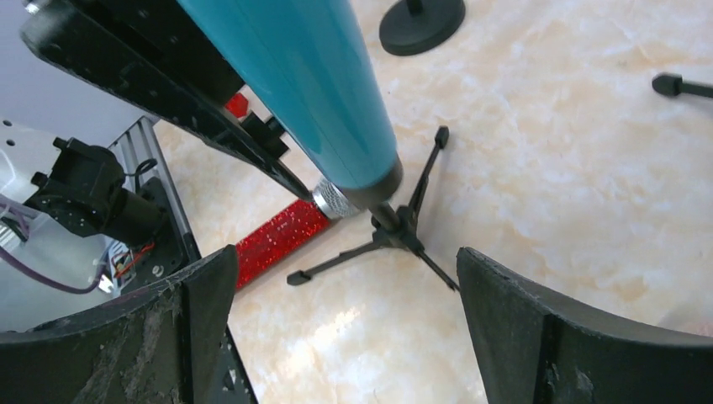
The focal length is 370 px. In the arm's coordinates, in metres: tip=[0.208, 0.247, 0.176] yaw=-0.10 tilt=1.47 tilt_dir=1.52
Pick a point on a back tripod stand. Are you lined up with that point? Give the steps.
Back tripod stand: at (394, 223)
Going straight down, the gripper lands at: (442, 342)
Gap right in the image ≈ -0.011 m
Gap up in the image ≈ 0.073 m
Image right, in the arm's axes = (cos(yaw), sin(yaw)) = (cos(-0.10), sin(-0.10)) = (0.995, -0.100)
Image up, in the arm's axes = (-sin(yaw), cos(yaw)) = (0.100, 0.995)
Move = gap right · image right + gap up · image up = -0.011 · (0.995, -0.100) + 0.073 · (0.100, 0.995) = (-0.004, 0.074) m
New position = tip + move = (0.208, 0.247) + (-0.004, 0.074) = (0.204, 0.321) m
Distance to move = √((-0.004)² + 0.074²) = 0.074 m
Lined up (within 0.02 m)? 0.074 ≥ 0.02, so no
